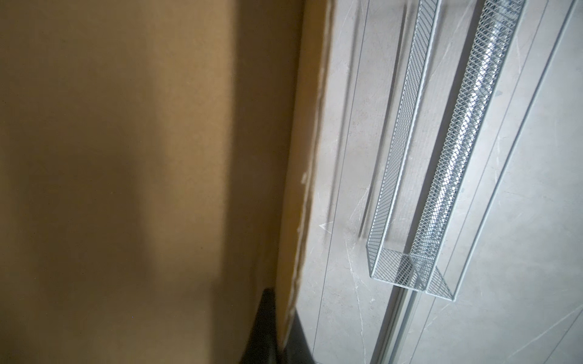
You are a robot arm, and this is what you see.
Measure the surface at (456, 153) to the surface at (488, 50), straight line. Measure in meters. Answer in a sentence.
The direct distance between the surface at (456, 153) and the surface at (488, 50) works out to 0.145 m.
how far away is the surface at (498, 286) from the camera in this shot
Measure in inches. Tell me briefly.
The depth of the surface at (498, 286) is 17.1 in.
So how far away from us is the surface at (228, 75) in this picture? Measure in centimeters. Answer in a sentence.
Along the camera's viewing axis, the surface at (228, 75) is 7.2 cm out.
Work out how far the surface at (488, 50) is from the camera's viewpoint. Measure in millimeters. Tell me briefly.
The surface at (488, 50) is at a depth of 302 mm.
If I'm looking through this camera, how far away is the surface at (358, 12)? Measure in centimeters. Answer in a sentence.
The camera is separated from the surface at (358, 12) by 35.3 cm.
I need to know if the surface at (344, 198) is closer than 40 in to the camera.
Yep
